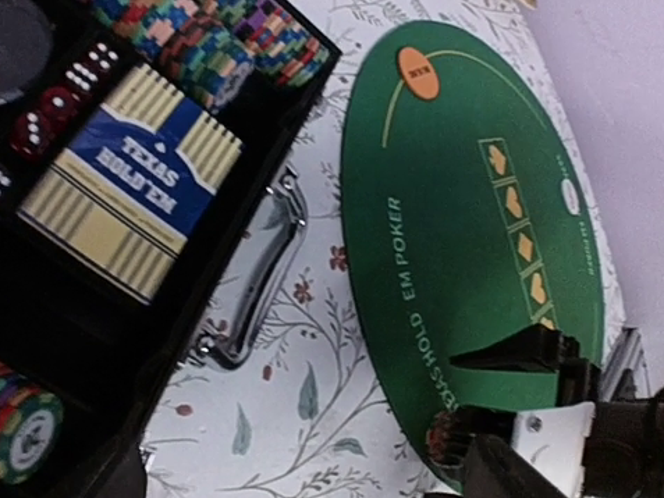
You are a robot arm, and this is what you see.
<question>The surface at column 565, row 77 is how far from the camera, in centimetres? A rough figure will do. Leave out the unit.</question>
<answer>67</answer>
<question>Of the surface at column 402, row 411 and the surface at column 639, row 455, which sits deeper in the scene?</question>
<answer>surface at column 402, row 411</answer>
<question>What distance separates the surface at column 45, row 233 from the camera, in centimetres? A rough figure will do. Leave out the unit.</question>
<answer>16</answer>
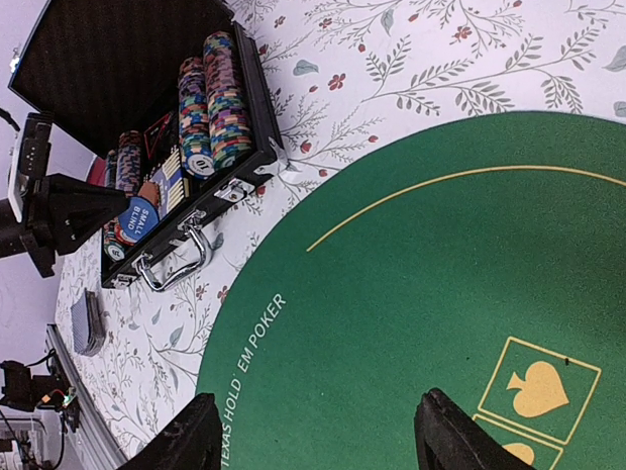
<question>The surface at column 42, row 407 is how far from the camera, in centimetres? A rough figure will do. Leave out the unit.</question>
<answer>47</answer>
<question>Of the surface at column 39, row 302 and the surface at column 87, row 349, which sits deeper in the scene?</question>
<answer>surface at column 39, row 302</answer>
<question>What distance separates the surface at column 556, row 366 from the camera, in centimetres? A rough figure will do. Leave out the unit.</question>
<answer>13</answer>
